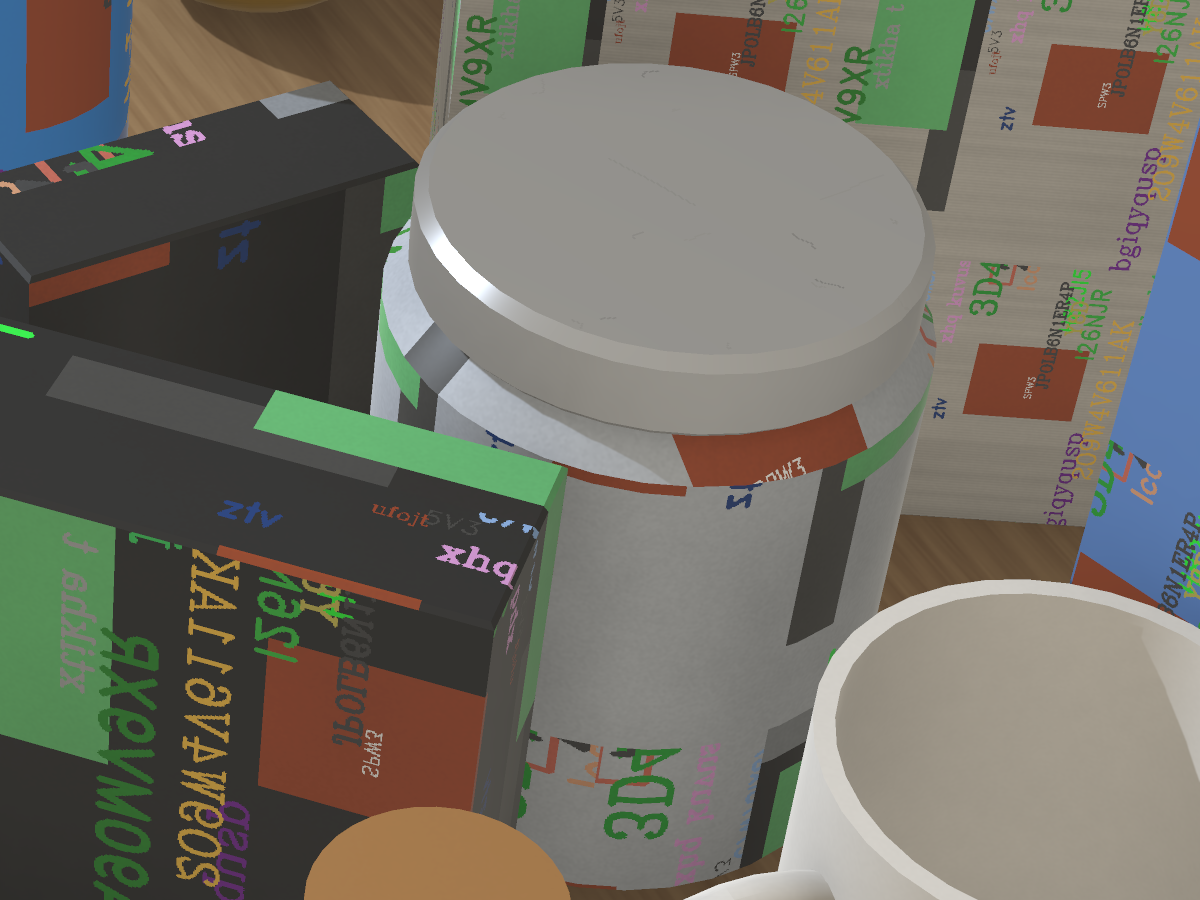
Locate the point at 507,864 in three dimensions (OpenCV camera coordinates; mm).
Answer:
(-10, 47, 369)

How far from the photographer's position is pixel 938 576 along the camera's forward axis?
0.603 m

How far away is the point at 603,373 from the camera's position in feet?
1.522

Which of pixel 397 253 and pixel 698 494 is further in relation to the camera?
pixel 397 253

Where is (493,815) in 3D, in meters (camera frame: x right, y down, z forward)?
(-0.016, 0.055, 0.486)

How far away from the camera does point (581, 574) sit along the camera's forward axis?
1.585 ft

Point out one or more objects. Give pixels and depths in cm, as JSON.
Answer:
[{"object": "jar", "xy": [684, 423], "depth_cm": 46.8}]

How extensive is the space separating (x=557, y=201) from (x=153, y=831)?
111mm

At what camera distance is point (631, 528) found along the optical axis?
0.476 metres

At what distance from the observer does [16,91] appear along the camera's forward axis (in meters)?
0.582

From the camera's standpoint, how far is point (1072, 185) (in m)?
0.568

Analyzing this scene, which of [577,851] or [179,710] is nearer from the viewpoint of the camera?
[179,710]

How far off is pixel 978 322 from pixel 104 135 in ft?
0.541

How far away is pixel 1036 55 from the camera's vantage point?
1.807ft

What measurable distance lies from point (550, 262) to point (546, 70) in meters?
0.082

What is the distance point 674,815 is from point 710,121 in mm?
109

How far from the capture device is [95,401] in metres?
0.467
